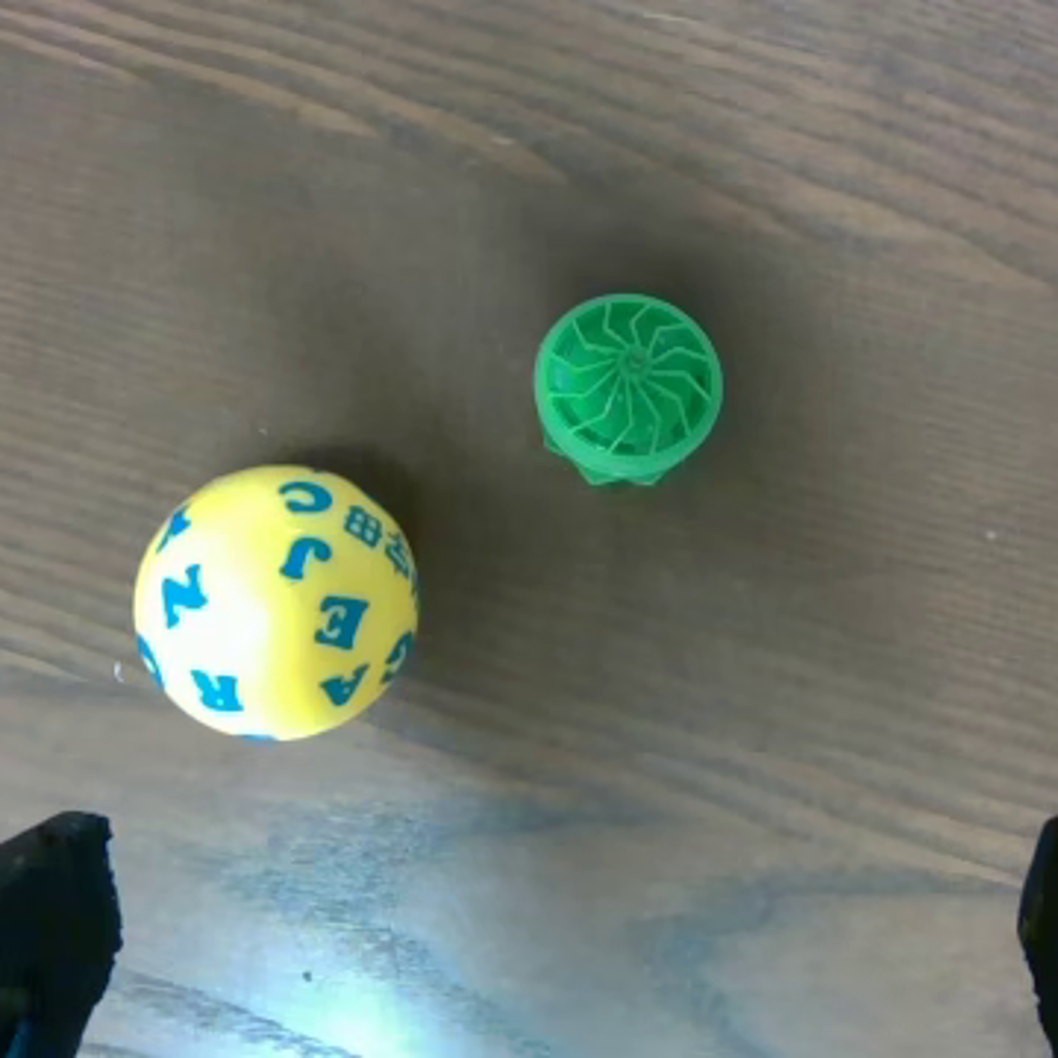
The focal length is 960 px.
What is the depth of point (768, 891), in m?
0.26
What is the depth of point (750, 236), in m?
0.30
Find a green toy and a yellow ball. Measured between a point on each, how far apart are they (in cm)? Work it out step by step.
Green toy: pixel (630, 392), depth ≈ 25.6 cm
Yellow ball: pixel (277, 574), depth ≈ 20.4 cm
Difference across the image ≈ 9.2 cm
Depth difference = 25.6 - 20.4 = 5.2 cm
Total distance = √(difference across the image² + depth difference²) = √(9.2² + 5.2²) = 10.6 cm
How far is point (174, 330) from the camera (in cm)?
28.0
